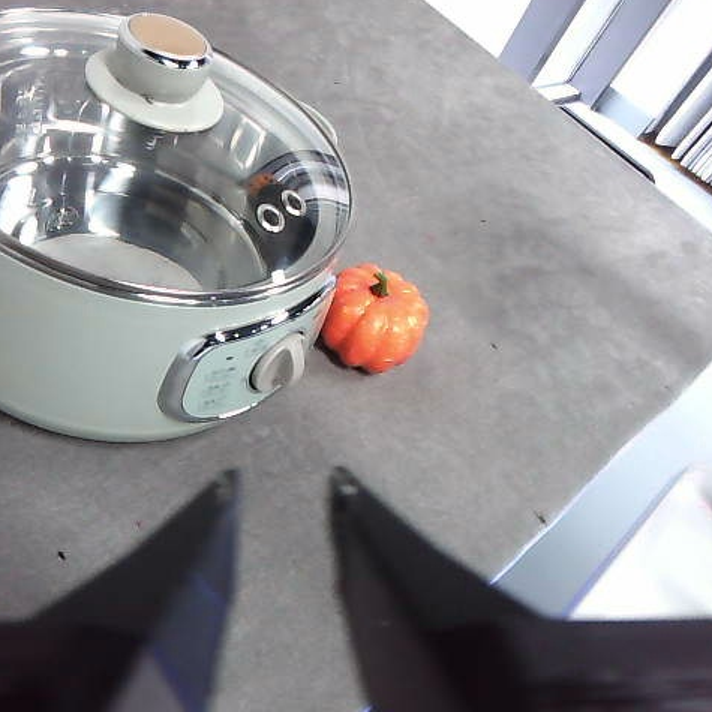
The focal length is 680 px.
The sideways correction needed to align the end effector with the pot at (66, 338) is 4.0in left.
Looking down the gripper's axis, the fingertips are behind the pot by 7.3in.
